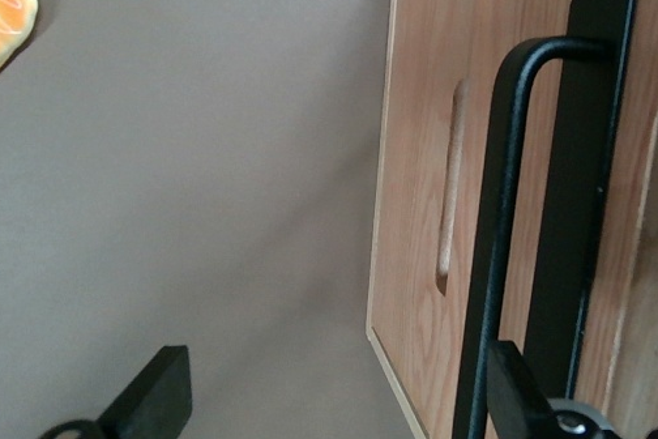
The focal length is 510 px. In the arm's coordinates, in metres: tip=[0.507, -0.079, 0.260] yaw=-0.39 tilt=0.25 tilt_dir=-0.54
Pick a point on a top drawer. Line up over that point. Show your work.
Top drawer: pixel (565, 158)
Spot straight below the gripper: (279, 170)
Offset right in the image ≈ 0.080 m
Offset up in the image ≈ 0.051 m
Image right, in the arm's axes = (cos(yaw), sin(yaw)) = (cos(-0.39), sin(-0.39)) = (0.925, -0.380)
Image up, in the arm's axes = (-sin(yaw), cos(yaw)) = (0.380, 0.925)
Move = offset right × image right + offset up × image up = 0.080 × (0.925, -0.380) + 0.051 × (0.380, 0.925) = (0.093, 0.017) m
Goal = tip + move = (0.507, -0.079) + (0.093, 0.017) = (0.600, -0.062) m
Distance to move = √(0.093² + 0.017²) = 0.095 m
Already lined up (within 0.02 m)? 0.095 ≥ 0.02, so no
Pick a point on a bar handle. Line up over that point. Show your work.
Bar handle: pixel (505, 237)
Spot straight below the gripper: (279, 170)
Offset right in the image ≈ 0.052 m
Offset up in the image ≈ 0.030 m (measured parallel to the ground, though from here the point appears below the landing spot)
Image right, in the arm's axes = (cos(yaw), sin(yaw)) = (cos(-0.39), sin(-0.39)) = (0.925, -0.380)
Image up, in the arm's axes = (-sin(yaw), cos(yaw)) = (0.380, 0.925)
Move = offset right × image right + offset up × image up = 0.052 × (0.925, -0.380) + 0.030 × (0.380, 0.925) = (0.059, 0.008) m
Goal = tip + move = (0.507, -0.079) + (0.059, 0.008) = (0.566, -0.071) m
Distance to move = √(0.059² + 0.008²) = 0.060 m
Already lined up (within 0.02 m)? 0.060 ≥ 0.02, so no
